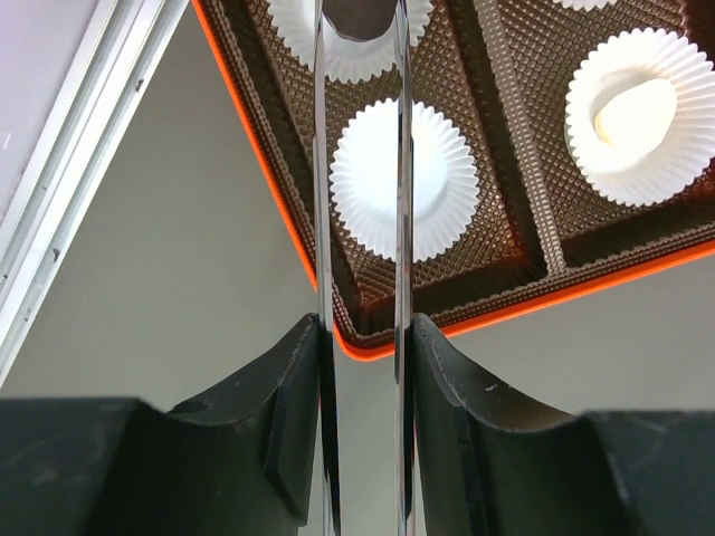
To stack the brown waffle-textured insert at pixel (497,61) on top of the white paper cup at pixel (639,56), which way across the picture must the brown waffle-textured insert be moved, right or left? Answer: right
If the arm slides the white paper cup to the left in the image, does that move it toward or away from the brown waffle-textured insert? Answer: toward
